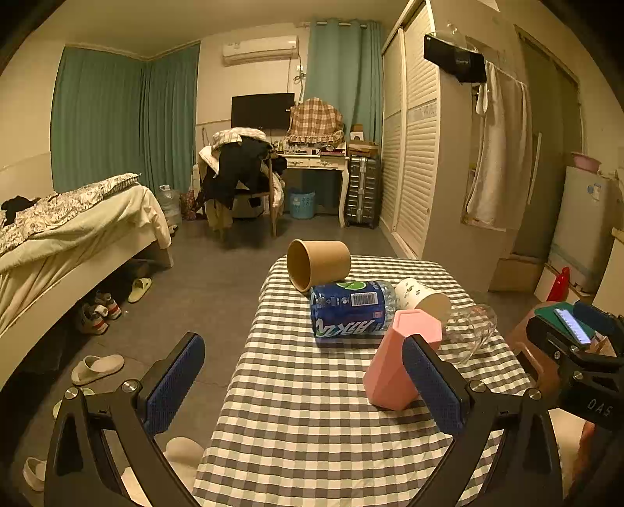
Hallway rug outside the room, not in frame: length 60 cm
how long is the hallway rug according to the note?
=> The hallway rug is 60 cm long.
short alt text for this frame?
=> Gripper facing a cluttered table in a bedroom
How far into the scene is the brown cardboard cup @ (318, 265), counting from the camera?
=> 381 millimeters
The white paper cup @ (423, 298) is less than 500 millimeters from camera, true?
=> Yes
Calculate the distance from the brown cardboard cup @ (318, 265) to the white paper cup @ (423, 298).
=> 170 millimeters
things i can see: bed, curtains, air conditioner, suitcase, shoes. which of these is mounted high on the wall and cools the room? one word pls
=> Air-conditioner
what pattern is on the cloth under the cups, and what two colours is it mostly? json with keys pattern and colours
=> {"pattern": "checkered", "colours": ["black", "white"]}
